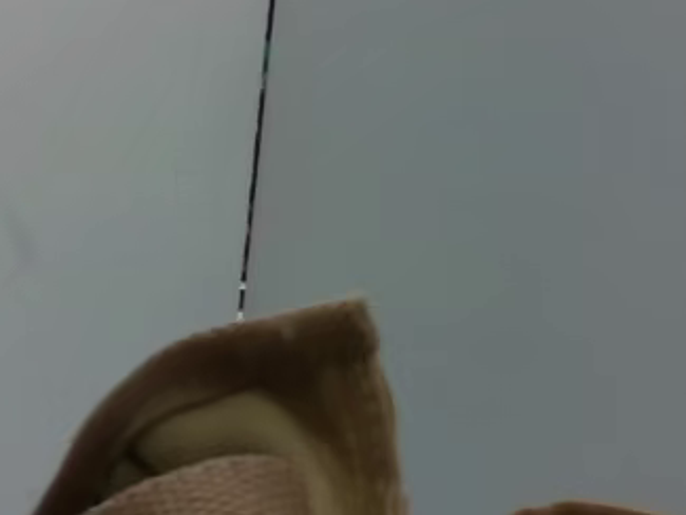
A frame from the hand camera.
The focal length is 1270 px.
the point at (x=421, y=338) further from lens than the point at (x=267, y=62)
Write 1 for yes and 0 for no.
0
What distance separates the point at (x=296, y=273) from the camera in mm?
866 mm
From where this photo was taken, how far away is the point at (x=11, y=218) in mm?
837 mm
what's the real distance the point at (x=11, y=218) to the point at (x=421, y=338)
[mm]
284 mm
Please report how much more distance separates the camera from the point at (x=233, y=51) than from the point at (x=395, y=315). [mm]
155 mm
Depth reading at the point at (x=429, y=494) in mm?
734 mm
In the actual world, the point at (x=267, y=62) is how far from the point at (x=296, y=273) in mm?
170 mm
